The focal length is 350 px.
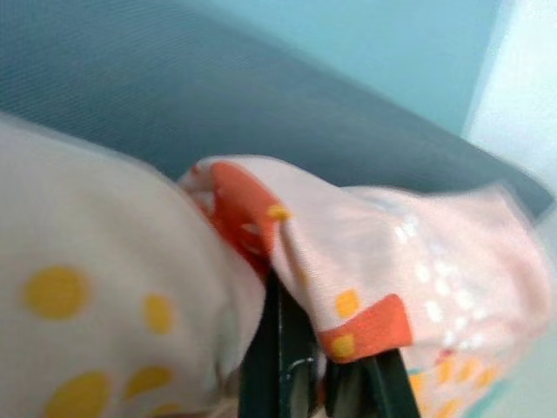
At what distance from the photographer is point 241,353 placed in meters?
0.069

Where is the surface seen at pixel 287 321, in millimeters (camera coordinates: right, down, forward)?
(2, 22, 67)

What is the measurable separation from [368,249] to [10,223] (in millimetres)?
89

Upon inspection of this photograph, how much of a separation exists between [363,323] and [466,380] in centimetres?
10.8

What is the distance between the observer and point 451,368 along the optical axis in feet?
0.441

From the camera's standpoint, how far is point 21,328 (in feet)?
0.274

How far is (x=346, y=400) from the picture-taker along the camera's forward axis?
0.223 feet

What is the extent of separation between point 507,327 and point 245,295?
12.9 centimetres

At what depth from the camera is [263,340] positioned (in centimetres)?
6.5

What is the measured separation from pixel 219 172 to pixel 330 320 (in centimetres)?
4.0

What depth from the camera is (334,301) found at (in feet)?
0.220

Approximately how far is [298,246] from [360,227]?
24mm

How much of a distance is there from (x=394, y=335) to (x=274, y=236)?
0.030 metres

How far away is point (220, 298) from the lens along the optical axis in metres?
0.070

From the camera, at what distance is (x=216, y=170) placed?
0.082 metres

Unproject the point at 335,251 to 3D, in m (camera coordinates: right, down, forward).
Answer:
(0.012, 0.010, 0.073)

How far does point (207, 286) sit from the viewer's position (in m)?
0.070

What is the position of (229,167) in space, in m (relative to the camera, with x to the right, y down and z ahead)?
(-0.011, -0.009, 0.082)
